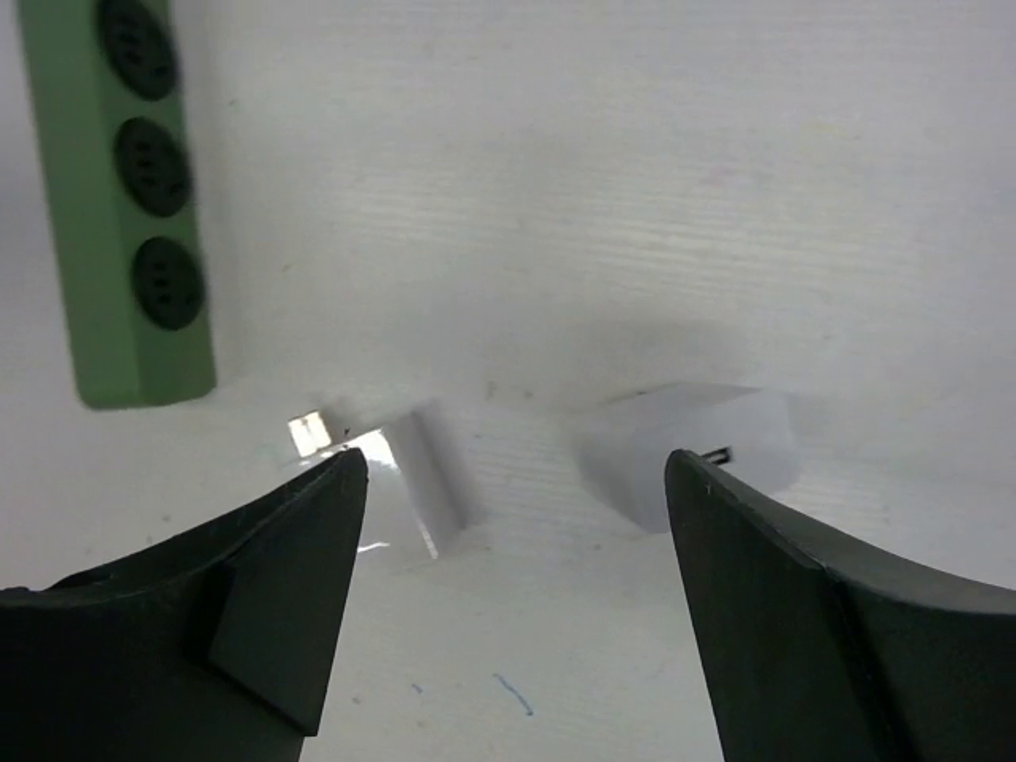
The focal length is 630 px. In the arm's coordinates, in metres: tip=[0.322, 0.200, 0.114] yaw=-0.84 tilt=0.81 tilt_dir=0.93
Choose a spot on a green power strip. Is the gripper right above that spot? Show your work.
Green power strip: at (103, 75)
Spot straight below the gripper: (569, 414)
Gap right in the picture ≈ -0.161 m
Gap up in the picture ≈ 0.123 m
Picture right, in the arm's axes = (cos(yaw), sin(yaw)) = (cos(-0.84), sin(-0.84)) = (0.667, -0.745)
Picture up, in the arm's axes = (-sin(yaw), cos(yaw)) = (0.745, 0.667)
Move = gap right · picture right + gap up · picture up = -0.161 · (0.667, -0.745) + 0.123 · (0.745, 0.667) = (-0.016, 0.202) m
Goal = tip + move = (0.322, 0.200) + (-0.016, 0.202) = (0.306, 0.402) m
Length of the move = √((-0.016)² + 0.202²) = 0.203 m
Lined up (within 0.02 m)? 0.203 ≥ 0.02, so no
